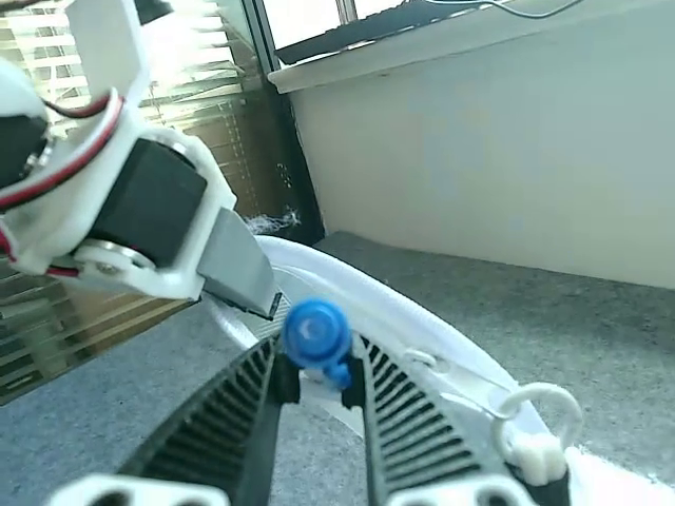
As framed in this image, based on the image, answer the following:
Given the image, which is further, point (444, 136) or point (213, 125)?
point (213, 125)

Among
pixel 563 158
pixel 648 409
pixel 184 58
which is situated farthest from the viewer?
pixel 184 58

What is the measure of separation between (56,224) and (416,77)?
481 mm

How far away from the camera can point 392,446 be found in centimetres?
8.7

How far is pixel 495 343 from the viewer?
421 millimetres

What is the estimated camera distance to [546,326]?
42.7 centimetres

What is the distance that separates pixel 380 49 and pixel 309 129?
235 mm

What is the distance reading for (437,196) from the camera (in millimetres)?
597

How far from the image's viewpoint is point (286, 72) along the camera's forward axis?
2.201 feet

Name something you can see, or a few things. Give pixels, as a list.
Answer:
- zip pull ring (539,421)

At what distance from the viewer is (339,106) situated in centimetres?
66.1

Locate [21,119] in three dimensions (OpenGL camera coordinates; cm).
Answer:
(-8.4, 3.5, -12.2)

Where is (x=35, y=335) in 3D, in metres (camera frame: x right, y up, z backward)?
(-0.394, -0.102, -0.596)

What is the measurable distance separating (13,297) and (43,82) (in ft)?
0.87

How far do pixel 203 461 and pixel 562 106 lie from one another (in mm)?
452

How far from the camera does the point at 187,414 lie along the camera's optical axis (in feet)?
0.30

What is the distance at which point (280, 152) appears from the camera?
0.77 m

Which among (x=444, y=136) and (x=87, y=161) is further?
(x=444, y=136)
